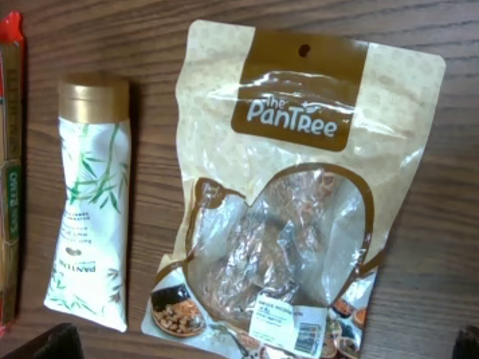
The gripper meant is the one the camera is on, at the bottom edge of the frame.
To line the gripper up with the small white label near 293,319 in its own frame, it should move 1.8cm right and 12.3cm down.
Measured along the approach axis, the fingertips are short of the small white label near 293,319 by 15.0cm.
